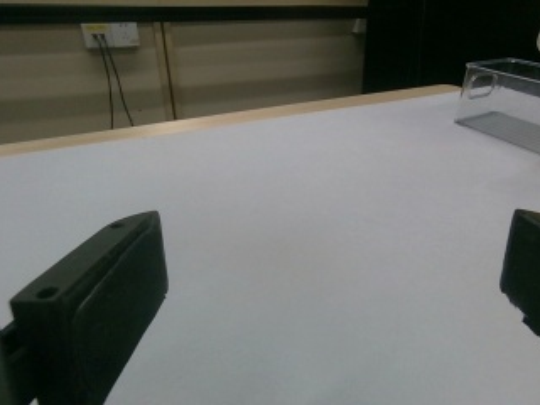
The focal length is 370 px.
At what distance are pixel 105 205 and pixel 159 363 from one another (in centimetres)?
15.7

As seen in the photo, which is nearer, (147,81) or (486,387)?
(486,387)

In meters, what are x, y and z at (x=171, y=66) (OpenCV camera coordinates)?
(-0.379, -0.525, 1.444)

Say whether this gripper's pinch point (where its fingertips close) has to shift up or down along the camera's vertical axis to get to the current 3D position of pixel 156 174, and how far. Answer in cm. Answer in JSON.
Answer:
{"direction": "up", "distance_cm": 3.2}

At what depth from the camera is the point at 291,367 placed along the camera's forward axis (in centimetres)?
17.4

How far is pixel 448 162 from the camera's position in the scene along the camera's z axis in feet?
1.183

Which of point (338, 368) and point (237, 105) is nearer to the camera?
point (338, 368)

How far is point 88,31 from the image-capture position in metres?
1.237

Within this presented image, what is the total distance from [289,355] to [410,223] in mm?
146

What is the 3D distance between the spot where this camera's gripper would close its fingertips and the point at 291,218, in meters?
0.165

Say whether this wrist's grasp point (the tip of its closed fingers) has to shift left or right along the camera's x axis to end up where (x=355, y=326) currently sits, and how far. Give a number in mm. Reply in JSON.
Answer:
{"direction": "right", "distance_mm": 28}

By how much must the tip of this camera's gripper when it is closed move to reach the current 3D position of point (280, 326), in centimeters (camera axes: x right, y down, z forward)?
(-1.2, 5.8, 8.2)

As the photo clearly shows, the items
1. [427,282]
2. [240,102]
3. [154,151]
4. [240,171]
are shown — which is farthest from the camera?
[240,102]

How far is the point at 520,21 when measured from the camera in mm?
1009

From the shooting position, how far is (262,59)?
63.23 inches

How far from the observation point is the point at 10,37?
116.8 centimetres

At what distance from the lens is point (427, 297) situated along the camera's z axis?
208 mm

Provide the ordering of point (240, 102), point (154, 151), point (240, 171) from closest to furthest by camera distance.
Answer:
point (240, 171) < point (154, 151) < point (240, 102)

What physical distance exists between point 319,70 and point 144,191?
162.9cm

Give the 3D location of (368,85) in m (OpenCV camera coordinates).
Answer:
(0.404, -0.479, 1.468)

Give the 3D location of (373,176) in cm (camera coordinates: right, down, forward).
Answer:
(9.7, -2.4, 33.5)

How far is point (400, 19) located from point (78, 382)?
154.4 cm

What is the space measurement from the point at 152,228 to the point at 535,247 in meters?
0.089

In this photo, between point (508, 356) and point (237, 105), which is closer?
point (508, 356)

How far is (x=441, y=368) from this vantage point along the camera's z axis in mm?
171

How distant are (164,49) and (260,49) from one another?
408 mm

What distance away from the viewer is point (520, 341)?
0.595ft
